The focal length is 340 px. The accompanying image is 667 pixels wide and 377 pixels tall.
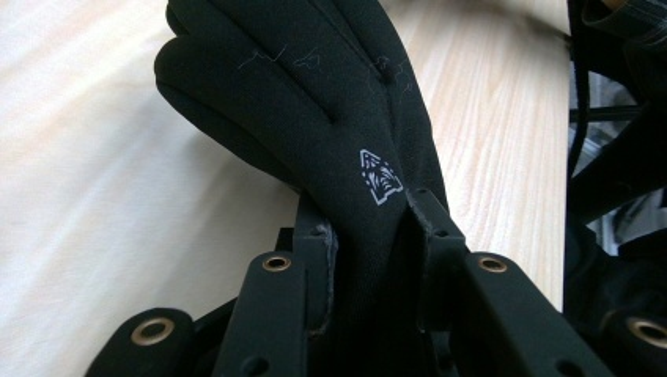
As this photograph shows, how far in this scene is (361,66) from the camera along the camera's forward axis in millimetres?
95

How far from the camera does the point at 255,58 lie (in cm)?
8.7

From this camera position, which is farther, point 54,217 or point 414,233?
point 54,217

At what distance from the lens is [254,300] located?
6.0 cm

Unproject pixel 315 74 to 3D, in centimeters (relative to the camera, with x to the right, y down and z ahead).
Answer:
(-0.4, -3.0, 8.9)

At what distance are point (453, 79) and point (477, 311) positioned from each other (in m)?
0.207

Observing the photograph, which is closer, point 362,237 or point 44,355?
point 362,237

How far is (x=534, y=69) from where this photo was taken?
0.273 meters

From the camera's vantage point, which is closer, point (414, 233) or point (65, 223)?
point (414, 233)

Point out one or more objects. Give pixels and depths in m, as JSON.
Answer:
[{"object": "small white triangular logo", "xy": [381, 176], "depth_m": 0.088}, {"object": "glove", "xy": [315, 110], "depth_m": 0.089}]

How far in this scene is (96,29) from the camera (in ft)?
0.545

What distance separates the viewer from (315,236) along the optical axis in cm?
7.8

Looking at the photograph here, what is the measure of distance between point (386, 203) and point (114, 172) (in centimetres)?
12.0

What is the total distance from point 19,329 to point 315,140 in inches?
4.77

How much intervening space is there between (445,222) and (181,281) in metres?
0.107

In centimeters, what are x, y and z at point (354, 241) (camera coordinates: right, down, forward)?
(0.6, 1.3, 8.5)

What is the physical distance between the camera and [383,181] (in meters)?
0.088

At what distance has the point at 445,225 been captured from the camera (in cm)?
8.1
